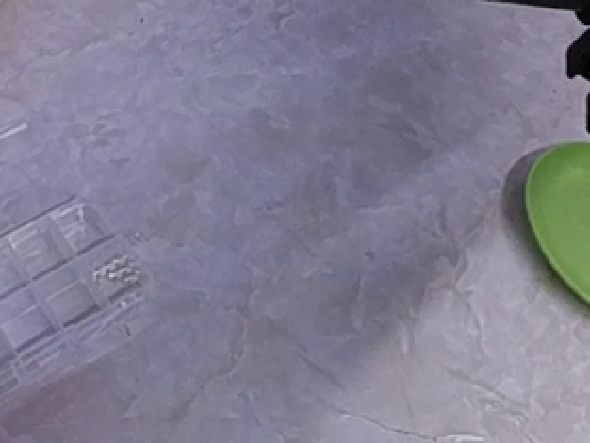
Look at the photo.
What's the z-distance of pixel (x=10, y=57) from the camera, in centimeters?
Approximately 40.5 centimeters
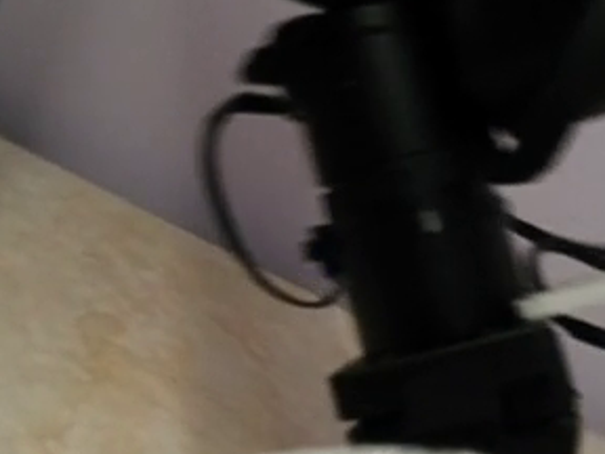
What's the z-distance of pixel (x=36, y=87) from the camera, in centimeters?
Approximately 74.7 centimeters
